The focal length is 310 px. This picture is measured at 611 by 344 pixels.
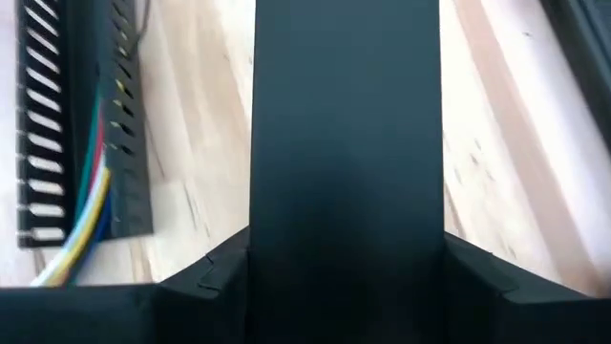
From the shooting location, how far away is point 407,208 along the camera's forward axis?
8.1cm

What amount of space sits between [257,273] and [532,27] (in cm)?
32.3

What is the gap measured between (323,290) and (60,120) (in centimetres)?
22.3

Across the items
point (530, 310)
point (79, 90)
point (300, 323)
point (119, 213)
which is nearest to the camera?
point (530, 310)

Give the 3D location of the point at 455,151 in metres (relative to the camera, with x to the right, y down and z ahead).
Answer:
(0.114, -0.018, 0.238)

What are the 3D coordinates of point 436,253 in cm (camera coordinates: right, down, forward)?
(3.4, 2.1, 8.0)

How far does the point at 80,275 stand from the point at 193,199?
0.291 feet

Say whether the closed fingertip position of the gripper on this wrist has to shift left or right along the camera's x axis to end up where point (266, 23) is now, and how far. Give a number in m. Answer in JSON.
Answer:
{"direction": "left", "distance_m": 0.022}

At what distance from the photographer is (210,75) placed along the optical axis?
236mm

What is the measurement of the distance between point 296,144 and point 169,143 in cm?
16.7

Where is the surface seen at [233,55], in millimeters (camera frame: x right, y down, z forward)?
(-59, -94, 244)

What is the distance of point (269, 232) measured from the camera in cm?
8.1

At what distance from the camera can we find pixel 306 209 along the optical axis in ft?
0.266

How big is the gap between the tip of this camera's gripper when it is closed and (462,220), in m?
0.156

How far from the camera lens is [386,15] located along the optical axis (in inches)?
3.41

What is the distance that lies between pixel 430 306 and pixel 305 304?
0.032m

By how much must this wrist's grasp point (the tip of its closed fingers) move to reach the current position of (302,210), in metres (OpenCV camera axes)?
(-0.012, -0.009, -0.028)

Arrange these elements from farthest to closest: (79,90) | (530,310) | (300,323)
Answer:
(79,90), (300,323), (530,310)

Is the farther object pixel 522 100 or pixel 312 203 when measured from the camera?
pixel 522 100

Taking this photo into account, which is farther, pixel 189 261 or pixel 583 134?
pixel 583 134

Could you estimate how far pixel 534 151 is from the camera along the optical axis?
0.798 feet

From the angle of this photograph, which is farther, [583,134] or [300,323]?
[583,134]

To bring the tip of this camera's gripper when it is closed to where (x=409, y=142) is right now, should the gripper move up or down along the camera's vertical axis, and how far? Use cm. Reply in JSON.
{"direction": "up", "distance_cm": 2.7}

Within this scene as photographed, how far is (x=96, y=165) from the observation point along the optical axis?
0.685ft

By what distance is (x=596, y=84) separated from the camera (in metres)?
0.254

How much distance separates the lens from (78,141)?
0.709 feet

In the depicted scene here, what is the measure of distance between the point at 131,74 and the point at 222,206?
116 mm
